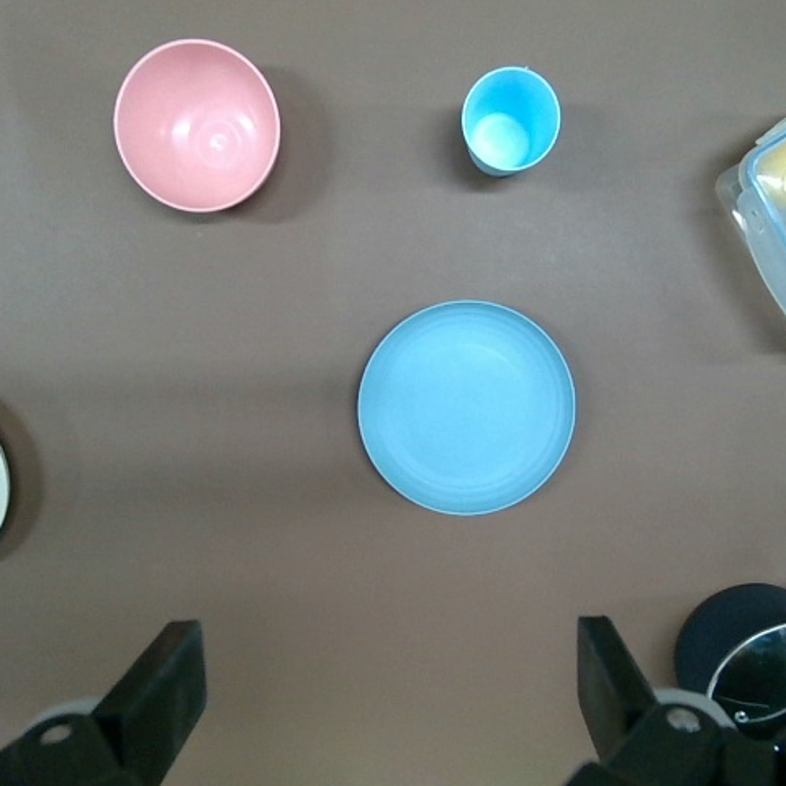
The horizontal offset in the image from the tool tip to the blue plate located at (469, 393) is 4.7 centimeters right.
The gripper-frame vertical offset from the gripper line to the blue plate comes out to 1.1 centimeters up.
